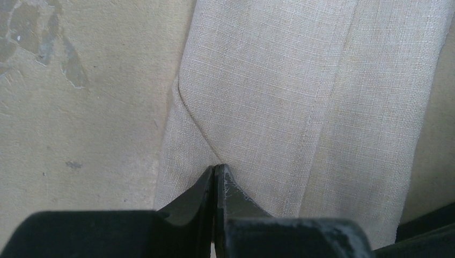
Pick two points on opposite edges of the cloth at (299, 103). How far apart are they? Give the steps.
Actual size ~ 15.8 cm
Endpoints: (175, 80), (421, 126)
Apparent size = sqrt((421 - 175)**2 + (126 - 80)**2) = 250 px
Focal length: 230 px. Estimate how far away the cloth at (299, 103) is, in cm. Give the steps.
Depth = focal length * actual size / apparent size = 230 * 15.8 / 250 = 14.5 cm
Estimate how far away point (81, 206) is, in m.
0.157
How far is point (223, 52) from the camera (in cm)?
14.5
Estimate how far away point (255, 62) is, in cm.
14.5
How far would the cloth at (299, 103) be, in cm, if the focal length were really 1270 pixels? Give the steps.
Depth = focal length * actual size / apparent size = 1270 * 15.8 / 250 = 80.3 cm
